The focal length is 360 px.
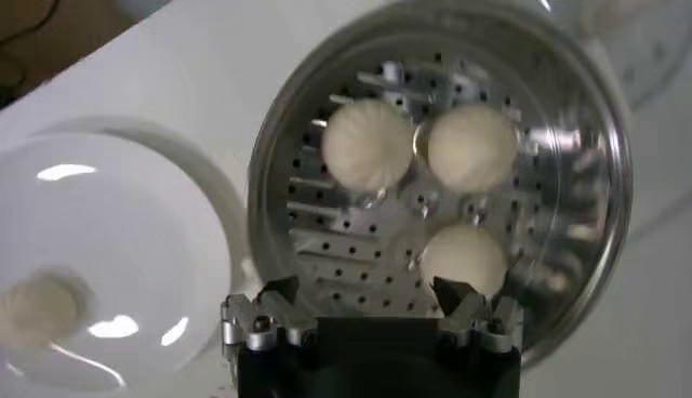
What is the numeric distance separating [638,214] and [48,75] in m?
1.440

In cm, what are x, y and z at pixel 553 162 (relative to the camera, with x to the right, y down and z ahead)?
(19.0, -3.8, 33.3)

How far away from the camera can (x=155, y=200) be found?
0.426 metres

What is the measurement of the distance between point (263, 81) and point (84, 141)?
0.686 ft

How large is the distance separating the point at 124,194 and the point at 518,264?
443mm

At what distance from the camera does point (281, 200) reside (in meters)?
0.307

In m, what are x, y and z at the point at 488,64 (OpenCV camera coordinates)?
(0.121, -0.122, 0.313)

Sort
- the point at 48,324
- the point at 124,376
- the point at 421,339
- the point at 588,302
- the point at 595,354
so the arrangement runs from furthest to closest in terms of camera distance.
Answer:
the point at 595,354 > the point at 124,376 > the point at 48,324 > the point at 588,302 > the point at 421,339

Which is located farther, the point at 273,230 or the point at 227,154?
the point at 227,154

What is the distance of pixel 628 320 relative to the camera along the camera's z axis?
55.2 cm

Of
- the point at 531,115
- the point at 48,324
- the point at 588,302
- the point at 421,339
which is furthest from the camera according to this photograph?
the point at 48,324

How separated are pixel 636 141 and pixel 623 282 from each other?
0.697 feet

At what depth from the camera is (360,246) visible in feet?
1.075

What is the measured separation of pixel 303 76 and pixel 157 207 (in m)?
0.295

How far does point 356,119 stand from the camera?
0.275 meters

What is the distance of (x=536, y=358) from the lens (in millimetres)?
290

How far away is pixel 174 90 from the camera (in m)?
0.422

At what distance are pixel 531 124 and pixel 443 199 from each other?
0.348ft

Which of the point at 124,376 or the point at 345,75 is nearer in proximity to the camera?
the point at 345,75

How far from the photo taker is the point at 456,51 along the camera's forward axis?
309 mm

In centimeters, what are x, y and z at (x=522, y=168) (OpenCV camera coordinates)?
(16.2, -3.3, 33.5)

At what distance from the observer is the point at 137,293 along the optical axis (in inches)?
17.56
